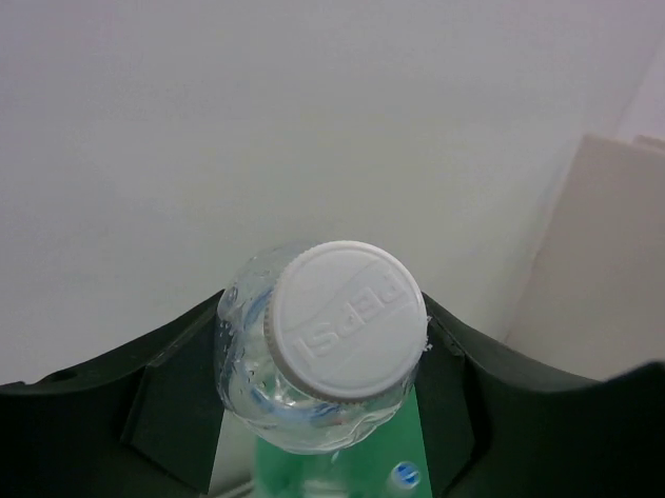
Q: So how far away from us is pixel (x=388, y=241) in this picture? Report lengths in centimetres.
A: approximately 61.1 centimetres
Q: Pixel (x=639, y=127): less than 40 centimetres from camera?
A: no
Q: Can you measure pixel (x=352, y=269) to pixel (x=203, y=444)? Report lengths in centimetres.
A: approximately 6.2 centimetres
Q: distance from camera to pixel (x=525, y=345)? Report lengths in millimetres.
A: approximately 911 millimetres
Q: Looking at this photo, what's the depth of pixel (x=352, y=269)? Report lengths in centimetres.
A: approximately 10.8 centimetres
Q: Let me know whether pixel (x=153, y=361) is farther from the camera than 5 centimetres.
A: yes
